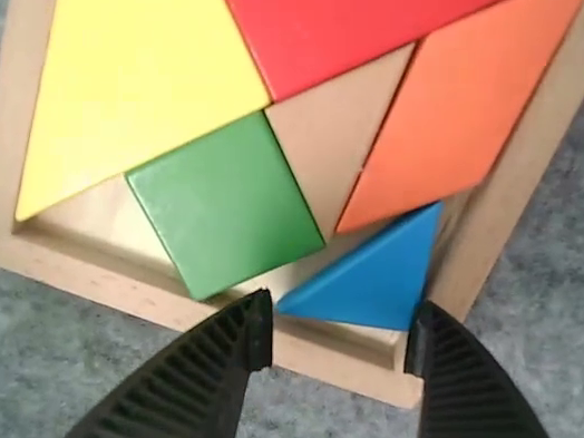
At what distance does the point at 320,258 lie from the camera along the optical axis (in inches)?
5.02

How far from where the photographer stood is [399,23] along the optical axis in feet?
0.340

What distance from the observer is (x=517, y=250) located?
122 mm

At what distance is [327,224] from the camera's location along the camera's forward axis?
0.121 m

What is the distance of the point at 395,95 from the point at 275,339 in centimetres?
6.8

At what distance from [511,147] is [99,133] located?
9.3 centimetres

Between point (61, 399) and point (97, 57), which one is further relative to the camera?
point (61, 399)

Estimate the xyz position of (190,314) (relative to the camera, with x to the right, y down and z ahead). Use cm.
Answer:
(-2.7, 2.5, 13.3)

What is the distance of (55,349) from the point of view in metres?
0.147

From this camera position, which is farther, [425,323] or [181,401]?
[425,323]

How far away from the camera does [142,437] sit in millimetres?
83

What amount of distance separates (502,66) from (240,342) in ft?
0.263

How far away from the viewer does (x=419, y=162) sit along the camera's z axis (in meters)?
0.111

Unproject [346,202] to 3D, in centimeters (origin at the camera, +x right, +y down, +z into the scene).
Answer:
(1.3, -0.4, 11.9)

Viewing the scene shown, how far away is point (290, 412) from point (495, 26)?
0.364ft

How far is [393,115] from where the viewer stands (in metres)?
0.109

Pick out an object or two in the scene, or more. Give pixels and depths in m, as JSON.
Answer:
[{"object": "tray", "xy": [1, 158], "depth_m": 0.127}]

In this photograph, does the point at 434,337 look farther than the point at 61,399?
No
